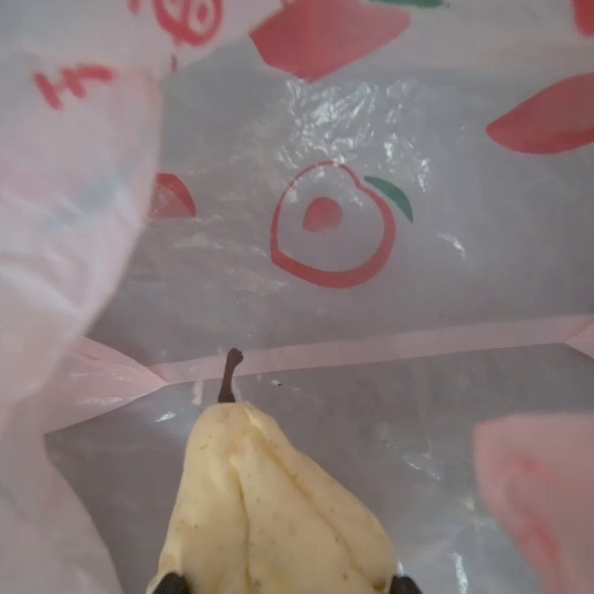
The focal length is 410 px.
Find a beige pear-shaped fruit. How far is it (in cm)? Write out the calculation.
Location: (282, 551)
Endpoints: (159, 565), (396, 565)
Size in the image = 396 - 159 = 237 px
Actual size ≈ 5.1 cm
Depth = focal length · actual size / size in the image = 410 · 5.1 / 237 = 8.8 cm
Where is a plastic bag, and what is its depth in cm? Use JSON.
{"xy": [541, 172], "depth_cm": 16.5}
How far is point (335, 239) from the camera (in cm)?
17.1
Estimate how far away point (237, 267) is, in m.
0.174
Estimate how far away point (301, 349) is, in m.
0.170
